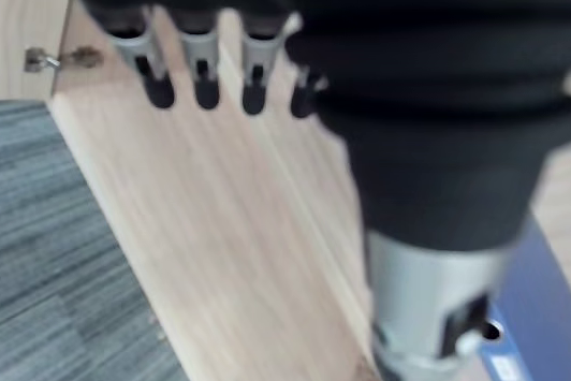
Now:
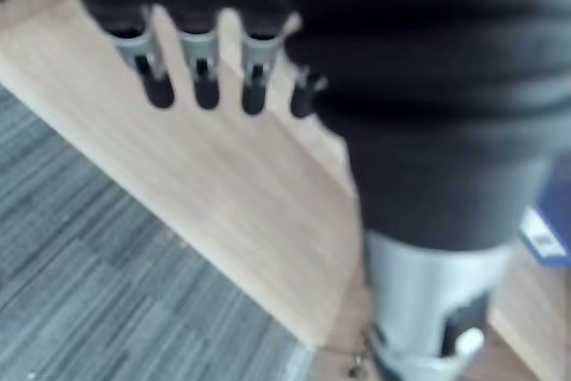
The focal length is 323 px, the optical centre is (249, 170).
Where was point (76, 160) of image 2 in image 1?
[93, 215]
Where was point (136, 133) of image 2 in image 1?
[158, 206]
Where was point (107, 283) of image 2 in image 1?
[67, 356]
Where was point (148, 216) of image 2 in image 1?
[137, 292]
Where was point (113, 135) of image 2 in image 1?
[135, 202]
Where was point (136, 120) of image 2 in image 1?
[163, 194]
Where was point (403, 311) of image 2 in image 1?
on the gripper
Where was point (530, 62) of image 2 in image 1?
on the gripper
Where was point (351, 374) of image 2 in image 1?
out of view
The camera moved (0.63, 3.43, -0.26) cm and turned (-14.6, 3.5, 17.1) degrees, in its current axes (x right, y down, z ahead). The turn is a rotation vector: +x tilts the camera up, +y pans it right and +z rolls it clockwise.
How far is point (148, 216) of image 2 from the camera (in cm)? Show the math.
In image 1: (137, 292)
Lens distortion: small
With the camera's turn undone = (137, 292) rotated by (14.6, -3.5, -17.1) degrees = (151, 235)
Parallax in y = 235 - 216 = 19 px
Pixels from centre = 235 - 170 = 65 px
Depth = (focal length × move down - pixels from centre × move ahead) / parallax = (323 × 3.43 - 65 × (-0.26)) / 19 = (1107.89 - (-16.9)) / 19 = 1124.79 / 19 = 59.2 cm
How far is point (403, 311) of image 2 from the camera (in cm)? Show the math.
In image 1: it moves with the camera, so can't triangulate
Depth ≈ 5.1 cm
